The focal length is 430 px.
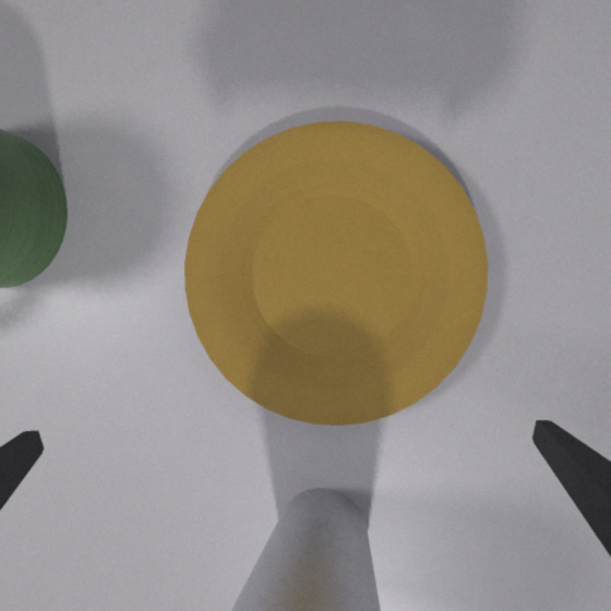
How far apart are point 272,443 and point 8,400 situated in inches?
6.10

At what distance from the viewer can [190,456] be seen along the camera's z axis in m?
0.233

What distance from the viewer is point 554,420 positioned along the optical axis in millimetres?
207

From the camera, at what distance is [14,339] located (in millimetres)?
243

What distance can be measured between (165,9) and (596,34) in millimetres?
206

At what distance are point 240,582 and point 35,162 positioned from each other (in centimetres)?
24.6

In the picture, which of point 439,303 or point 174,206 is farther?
point 174,206

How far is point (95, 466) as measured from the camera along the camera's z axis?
9.50 inches

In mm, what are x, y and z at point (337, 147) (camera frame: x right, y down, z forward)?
(15, -73, 200)

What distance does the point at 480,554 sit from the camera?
21.6cm

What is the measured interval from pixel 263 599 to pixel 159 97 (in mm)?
228

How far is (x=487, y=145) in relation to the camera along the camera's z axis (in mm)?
203

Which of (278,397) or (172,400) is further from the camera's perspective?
(172,400)

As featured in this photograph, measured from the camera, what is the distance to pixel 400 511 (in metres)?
0.220

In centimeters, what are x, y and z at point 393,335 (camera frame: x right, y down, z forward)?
(4.3, 1.5, 20.9)

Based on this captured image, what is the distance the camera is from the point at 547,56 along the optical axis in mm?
197
